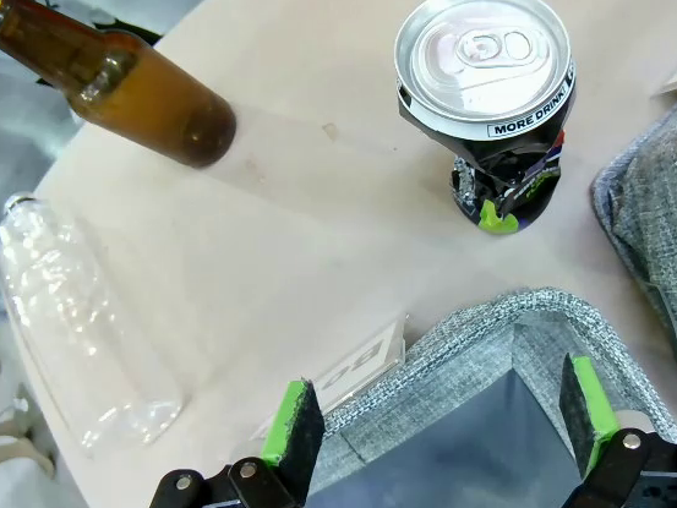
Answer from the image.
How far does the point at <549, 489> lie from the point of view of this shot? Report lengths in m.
About 0.20 meters.
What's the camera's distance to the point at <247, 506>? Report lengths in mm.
About 83 millimeters.
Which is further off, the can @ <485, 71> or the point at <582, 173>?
The point at <582, 173>.
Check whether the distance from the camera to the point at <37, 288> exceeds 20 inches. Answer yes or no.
No.
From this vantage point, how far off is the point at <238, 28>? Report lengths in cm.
About 31 centimeters.
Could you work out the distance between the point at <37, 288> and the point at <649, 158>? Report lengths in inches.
About 18 inches.
